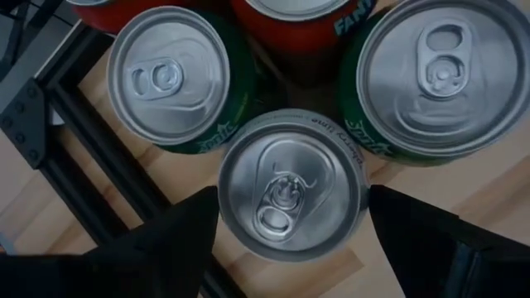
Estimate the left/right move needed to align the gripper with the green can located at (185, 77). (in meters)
0.042 m to the left.
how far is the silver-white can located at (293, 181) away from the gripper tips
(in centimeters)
Roughly 1.2 cm.
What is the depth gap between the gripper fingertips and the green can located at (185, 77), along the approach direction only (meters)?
Roughly 0.011 m.
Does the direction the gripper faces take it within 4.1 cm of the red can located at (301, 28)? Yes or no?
No.
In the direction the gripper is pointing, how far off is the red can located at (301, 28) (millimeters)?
Roughly 13 mm.
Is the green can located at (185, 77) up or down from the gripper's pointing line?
Up.
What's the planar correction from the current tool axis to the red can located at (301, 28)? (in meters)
0.003 m to the right / 0.065 m up.
